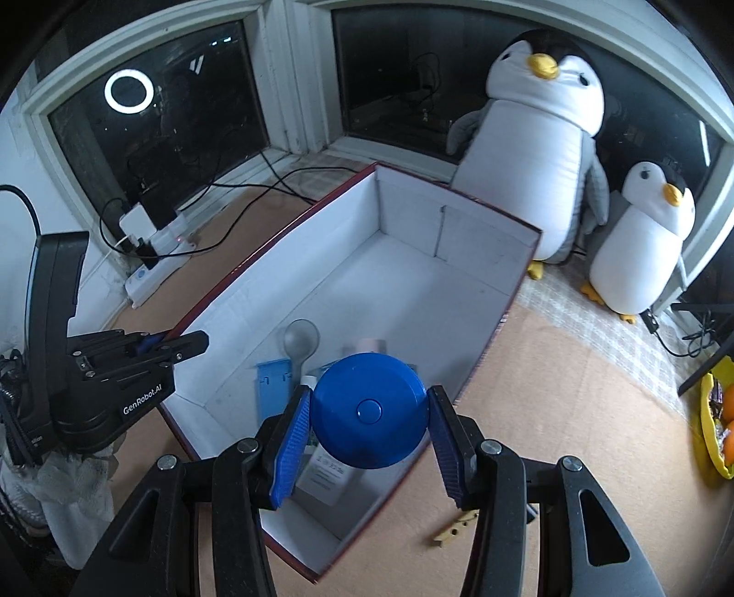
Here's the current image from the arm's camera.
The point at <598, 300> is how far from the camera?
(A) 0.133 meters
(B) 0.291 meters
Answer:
B
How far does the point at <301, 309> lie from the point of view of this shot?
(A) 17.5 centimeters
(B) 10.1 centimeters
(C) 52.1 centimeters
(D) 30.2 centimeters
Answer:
D
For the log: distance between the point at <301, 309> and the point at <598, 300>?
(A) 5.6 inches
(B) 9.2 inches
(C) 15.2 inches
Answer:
C
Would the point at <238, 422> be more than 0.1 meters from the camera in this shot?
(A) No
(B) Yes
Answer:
B
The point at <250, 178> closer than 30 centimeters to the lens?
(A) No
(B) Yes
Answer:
A
